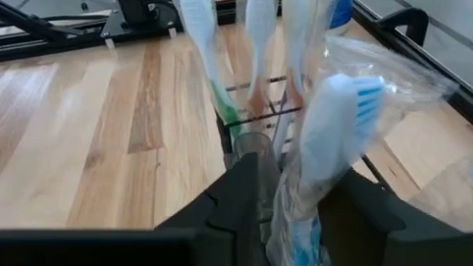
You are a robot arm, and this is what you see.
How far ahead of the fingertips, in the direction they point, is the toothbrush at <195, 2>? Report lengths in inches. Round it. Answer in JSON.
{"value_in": 2}
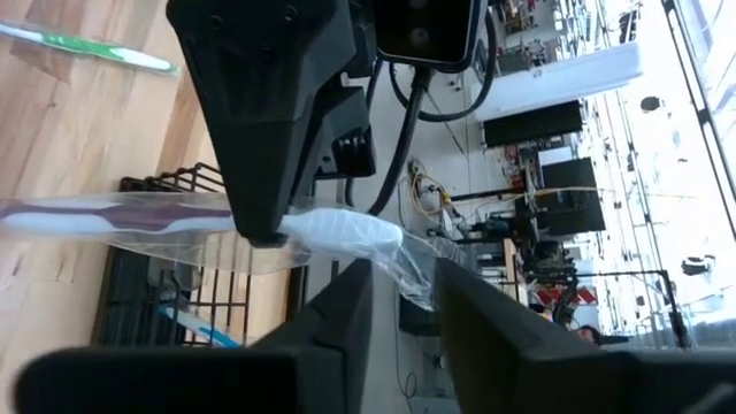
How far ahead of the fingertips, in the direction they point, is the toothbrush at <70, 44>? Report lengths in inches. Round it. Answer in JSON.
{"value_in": 10}
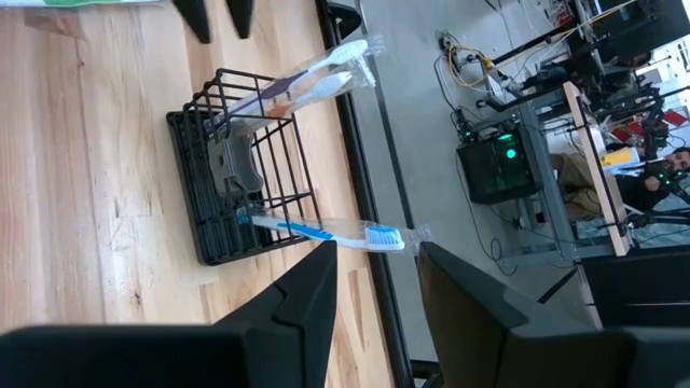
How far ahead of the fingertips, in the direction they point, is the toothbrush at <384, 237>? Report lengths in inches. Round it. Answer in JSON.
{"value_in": 5}
